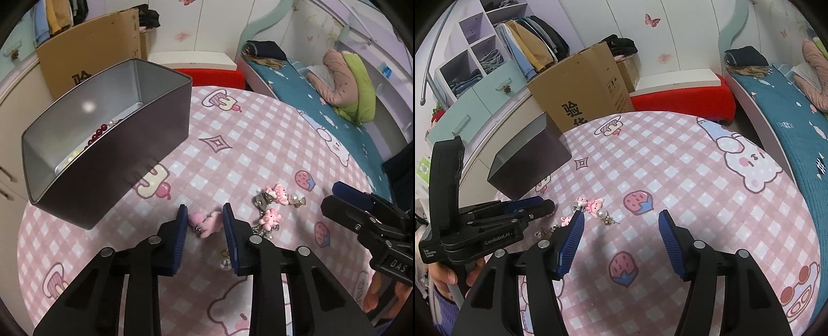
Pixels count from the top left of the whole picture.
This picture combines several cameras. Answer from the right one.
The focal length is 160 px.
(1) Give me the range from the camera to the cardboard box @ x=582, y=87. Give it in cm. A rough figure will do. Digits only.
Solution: 70
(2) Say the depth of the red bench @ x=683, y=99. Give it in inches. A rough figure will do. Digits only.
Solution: 38
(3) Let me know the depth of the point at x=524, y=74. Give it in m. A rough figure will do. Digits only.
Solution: 0.75
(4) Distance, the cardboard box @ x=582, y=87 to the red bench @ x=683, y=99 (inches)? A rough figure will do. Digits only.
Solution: 27
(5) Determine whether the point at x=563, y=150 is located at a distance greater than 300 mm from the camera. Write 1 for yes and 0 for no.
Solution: 0
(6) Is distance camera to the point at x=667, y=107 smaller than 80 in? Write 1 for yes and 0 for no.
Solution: 1
